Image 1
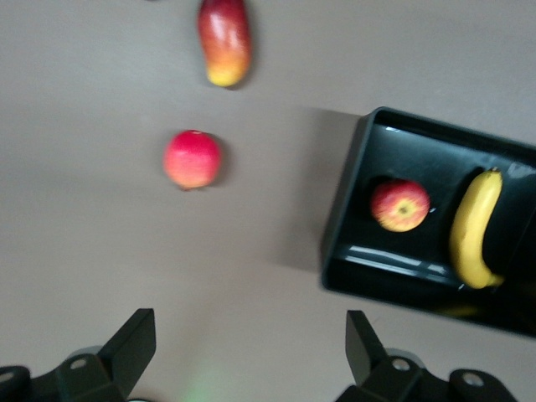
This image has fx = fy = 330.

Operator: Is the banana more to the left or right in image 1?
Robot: right
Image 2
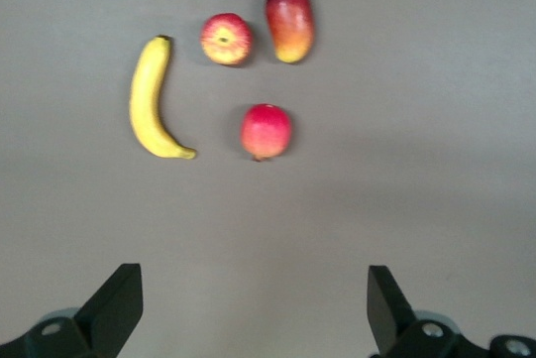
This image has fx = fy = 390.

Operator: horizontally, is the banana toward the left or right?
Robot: left
